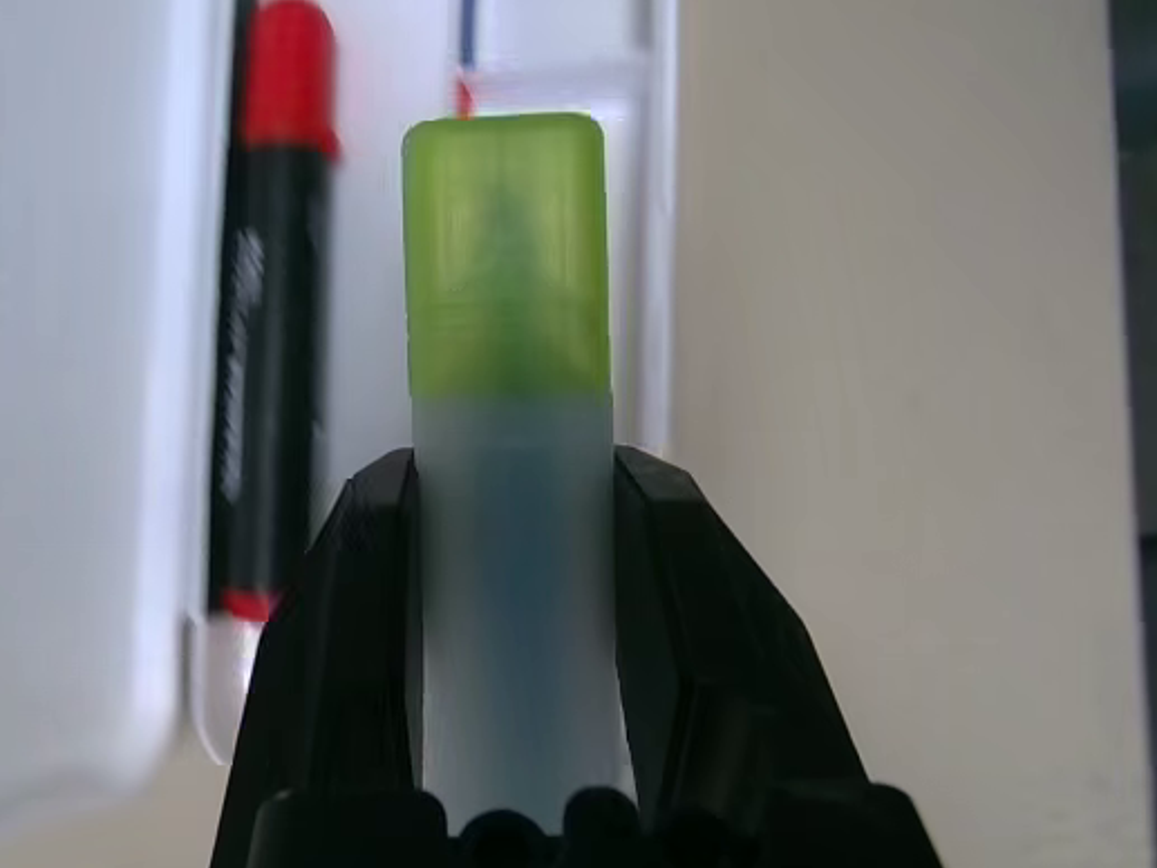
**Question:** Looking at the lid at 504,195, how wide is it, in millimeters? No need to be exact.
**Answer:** about 25 mm

